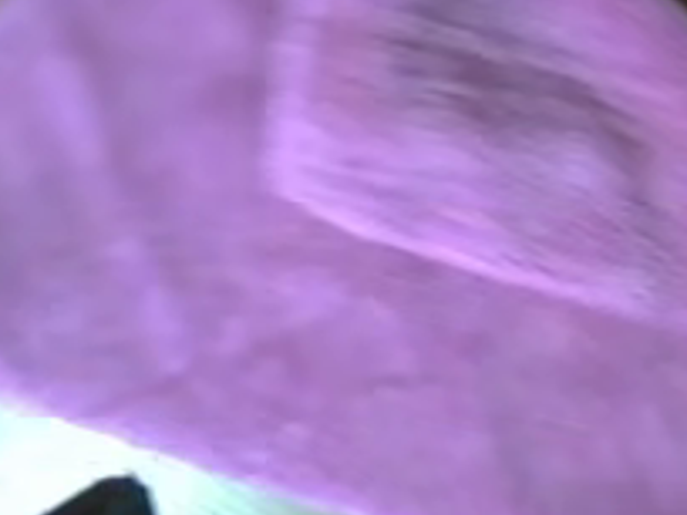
- Has the spot at (621, 466) got more than 0.1 m of space between it and the camera? True or false?
= true
- Depth reading at the spot at (203, 287) (m)? A rough figure will do.
= 0.31
- please estimate depth for the spot at (99, 122)
[m] A rough figure will do.
= 0.31
- What's the depth to the spot at (203, 69) (m)? A rough figure will do.
= 0.31
- For this image, determine the depth of the spot at (641, 260). [m] A rough figure will do.
= 0.28
- What's the depth of the spot at (614, 95) in this frame (m)? A rough figure will do.
= 0.28
- What's the range from the camera to the spot at (355, 456) (m)? A rough figure will do.
= 0.30
